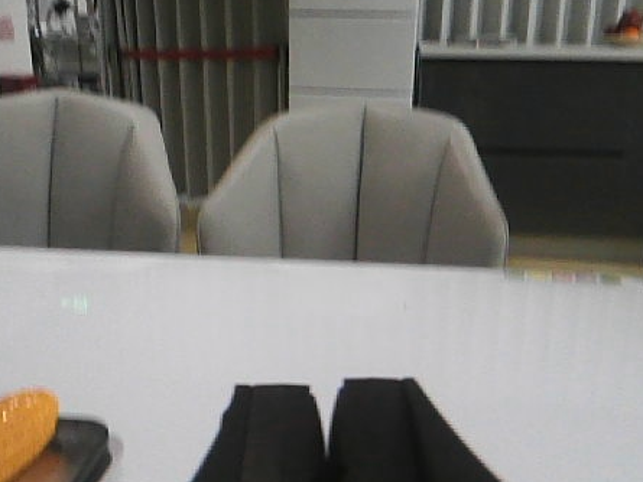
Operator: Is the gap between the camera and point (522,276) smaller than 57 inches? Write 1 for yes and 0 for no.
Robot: 1
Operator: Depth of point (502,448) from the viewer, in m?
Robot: 0.511 metres
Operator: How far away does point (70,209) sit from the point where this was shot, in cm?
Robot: 120.1 centimetres
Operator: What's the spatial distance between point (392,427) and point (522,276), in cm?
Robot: 77.8 centimetres
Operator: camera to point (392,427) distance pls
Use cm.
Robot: 10.4 centimetres
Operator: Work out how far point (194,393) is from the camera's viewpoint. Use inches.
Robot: 22.8 inches
